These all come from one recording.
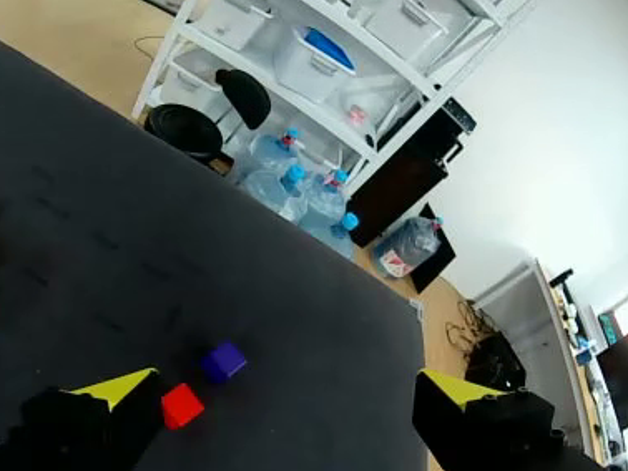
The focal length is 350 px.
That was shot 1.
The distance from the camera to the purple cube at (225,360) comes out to 0.31 meters.
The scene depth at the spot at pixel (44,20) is 1.55 meters.
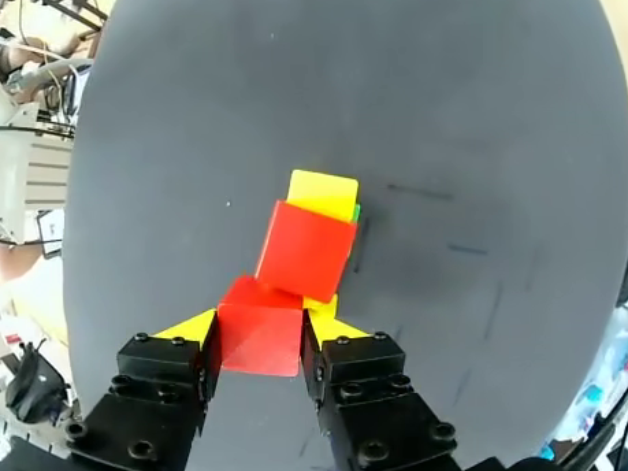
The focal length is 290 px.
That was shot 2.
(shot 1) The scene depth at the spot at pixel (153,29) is 2.34 meters.
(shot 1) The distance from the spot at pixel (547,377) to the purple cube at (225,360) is 2.98 meters.
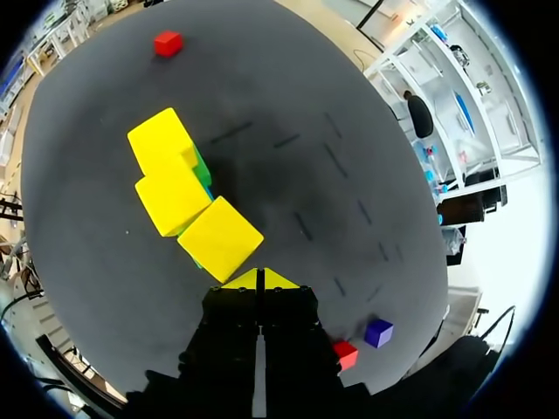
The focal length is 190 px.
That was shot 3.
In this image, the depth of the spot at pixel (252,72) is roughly 0.20 meters.
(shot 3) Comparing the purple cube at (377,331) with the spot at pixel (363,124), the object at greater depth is the spot at pixel (363,124).
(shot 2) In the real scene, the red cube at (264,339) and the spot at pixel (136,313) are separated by 0.23 meters, point to point.
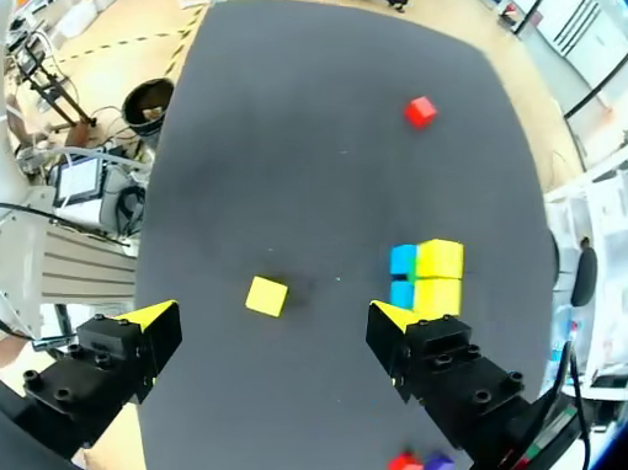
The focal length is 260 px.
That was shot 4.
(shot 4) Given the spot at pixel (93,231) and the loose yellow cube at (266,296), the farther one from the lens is the spot at pixel (93,231).
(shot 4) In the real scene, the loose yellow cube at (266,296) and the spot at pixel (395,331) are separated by 0.16 meters, point to point.
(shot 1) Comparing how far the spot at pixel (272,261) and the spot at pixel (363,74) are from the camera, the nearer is the spot at pixel (272,261).
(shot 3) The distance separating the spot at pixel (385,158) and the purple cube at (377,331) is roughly 0.26 meters.
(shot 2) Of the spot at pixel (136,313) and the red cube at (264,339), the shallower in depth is the red cube at (264,339).
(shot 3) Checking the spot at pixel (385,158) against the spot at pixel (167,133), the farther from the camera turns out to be the spot at pixel (385,158).
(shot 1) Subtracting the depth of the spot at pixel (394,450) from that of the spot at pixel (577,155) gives 1.40 meters.
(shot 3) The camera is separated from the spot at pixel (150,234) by 0.15 meters.
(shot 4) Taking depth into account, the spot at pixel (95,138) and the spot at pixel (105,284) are 1.06 meters apart.
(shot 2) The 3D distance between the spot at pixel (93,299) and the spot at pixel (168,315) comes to 0.11 meters.
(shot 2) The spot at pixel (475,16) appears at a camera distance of 0.18 meters.
